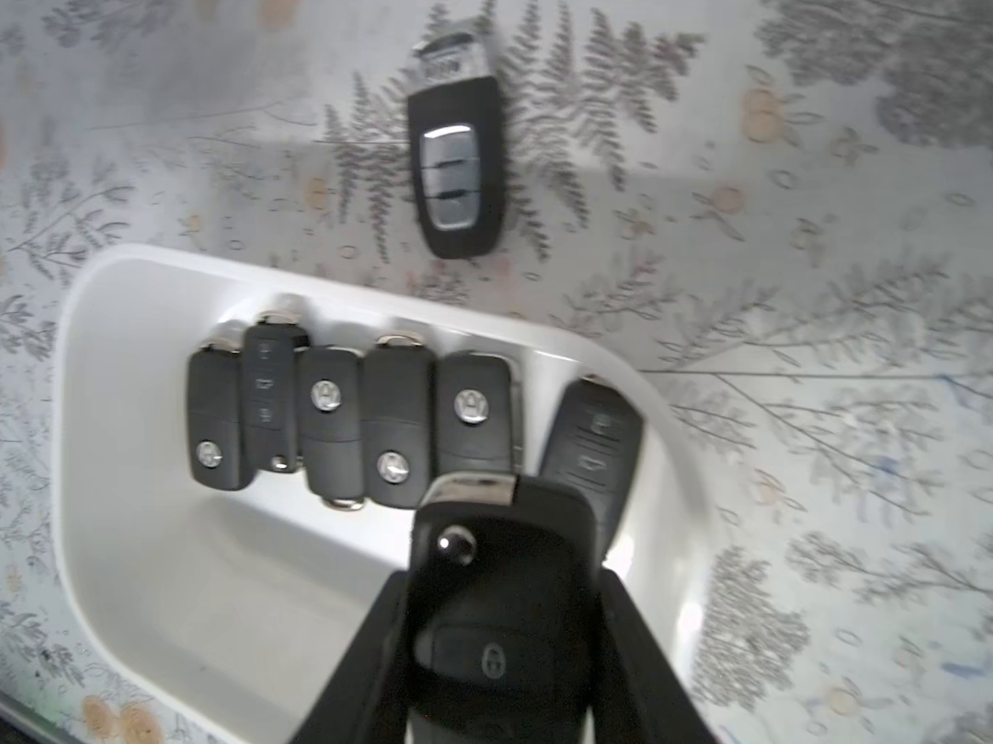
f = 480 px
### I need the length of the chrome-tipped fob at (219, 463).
Looks like 2.5 in.

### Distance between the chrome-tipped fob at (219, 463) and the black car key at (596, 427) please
7.1 in or so.

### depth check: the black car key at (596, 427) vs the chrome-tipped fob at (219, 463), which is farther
The chrome-tipped fob sits farther back.

